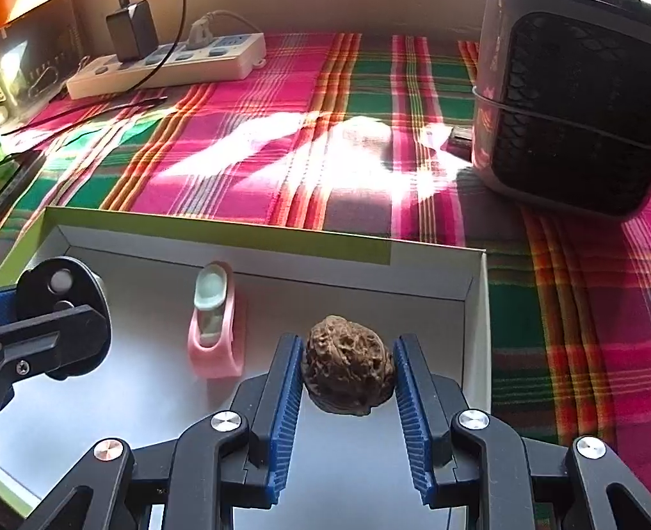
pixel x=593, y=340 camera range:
15.4 cm
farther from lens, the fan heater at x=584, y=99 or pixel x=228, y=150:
Pixel x=228, y=150
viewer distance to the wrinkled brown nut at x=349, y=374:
10.4 cm
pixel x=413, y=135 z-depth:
26.4 cm
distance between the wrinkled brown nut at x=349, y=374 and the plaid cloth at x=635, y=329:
15.8 cm
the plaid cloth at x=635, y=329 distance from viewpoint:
15.3 cm
